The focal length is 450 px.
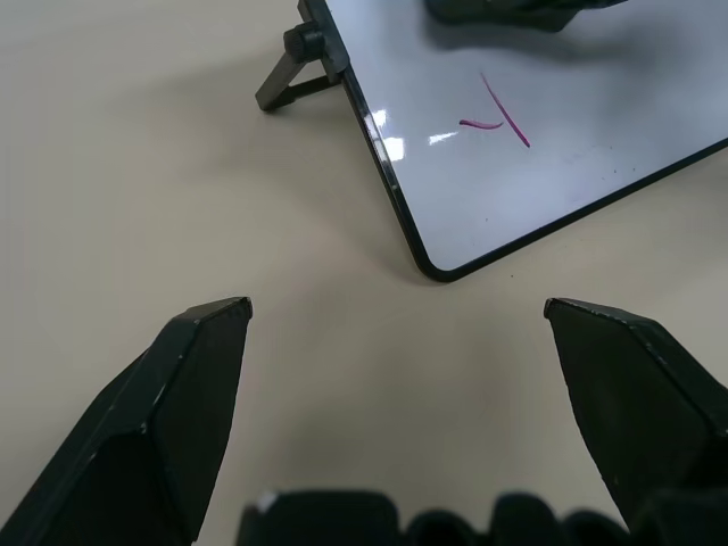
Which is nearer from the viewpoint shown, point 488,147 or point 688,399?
point 688,399

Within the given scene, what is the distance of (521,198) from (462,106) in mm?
44

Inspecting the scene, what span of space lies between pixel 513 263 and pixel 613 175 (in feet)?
0.207

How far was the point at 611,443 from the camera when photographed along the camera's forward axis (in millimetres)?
78

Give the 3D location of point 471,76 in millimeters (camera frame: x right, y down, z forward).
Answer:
(42, -79, 177)

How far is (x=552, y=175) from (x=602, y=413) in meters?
0.131

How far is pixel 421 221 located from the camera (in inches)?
6.61

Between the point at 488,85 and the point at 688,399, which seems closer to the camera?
the point at 688,399

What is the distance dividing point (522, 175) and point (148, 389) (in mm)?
163

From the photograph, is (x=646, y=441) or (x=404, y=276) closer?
(x=646, y=441)

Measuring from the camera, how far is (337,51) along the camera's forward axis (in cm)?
15.6

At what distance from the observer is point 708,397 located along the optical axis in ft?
0.202

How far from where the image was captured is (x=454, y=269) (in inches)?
6.78

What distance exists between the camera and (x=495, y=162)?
179 mm

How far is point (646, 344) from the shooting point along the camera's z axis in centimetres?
7.0

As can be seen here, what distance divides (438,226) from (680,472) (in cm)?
11.8

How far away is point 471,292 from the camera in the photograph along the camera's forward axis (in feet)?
0.580

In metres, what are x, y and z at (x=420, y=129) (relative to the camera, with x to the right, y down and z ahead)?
(0.021, -0.056, 0.170)

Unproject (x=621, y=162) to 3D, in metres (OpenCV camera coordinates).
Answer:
(0.115, -0.051, 0.198)

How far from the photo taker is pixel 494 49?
0.587ft
